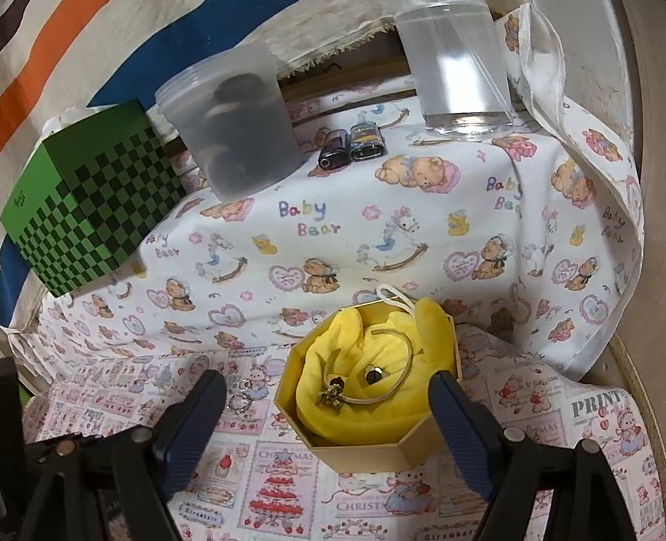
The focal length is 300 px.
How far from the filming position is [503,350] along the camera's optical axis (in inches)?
7.87

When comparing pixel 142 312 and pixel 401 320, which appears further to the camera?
pixel 142 312

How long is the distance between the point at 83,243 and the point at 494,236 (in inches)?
12.77

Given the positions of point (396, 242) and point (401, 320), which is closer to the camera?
point (396, 242)

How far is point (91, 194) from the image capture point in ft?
0.577

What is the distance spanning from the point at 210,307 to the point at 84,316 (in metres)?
0.220

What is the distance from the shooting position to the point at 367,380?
7.84 inches

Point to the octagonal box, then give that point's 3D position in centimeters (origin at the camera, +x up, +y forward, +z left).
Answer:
(378, 451), at (-9.1, 12.9, -2.4)

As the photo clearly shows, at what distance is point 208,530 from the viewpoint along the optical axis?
137 mm

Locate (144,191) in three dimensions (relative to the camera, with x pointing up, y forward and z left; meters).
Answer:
(0.080, 0.238, 0.180)

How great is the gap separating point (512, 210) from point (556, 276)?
3.15 inches

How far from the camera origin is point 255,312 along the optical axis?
0.250m

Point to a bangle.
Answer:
[373, 369]

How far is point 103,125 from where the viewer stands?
18.6 cm

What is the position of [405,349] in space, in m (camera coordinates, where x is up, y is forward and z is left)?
(-0.056, 0.202, -0.052)

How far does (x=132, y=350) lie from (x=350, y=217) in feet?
1.101

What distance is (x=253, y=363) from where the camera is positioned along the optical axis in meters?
0.265

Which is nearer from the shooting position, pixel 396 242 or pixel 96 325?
pixel 396 242

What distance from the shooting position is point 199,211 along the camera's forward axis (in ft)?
0.693
